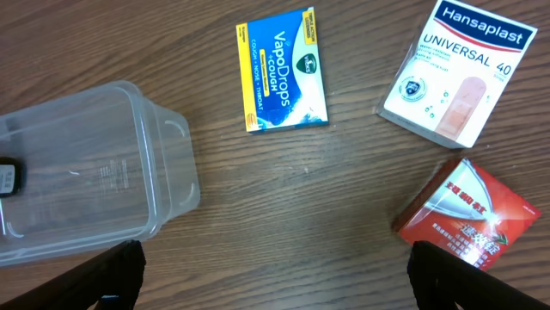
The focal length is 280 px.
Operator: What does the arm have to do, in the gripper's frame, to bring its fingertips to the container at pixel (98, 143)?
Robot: left by 22.0 cm, down by 6.1 cm and forward by 24.8 cm
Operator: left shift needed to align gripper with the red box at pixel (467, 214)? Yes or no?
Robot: no
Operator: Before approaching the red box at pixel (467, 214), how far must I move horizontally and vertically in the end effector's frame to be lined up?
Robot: right by 16.0 cm and down by 7.0 cm
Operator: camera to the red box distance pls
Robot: 22.9 cm
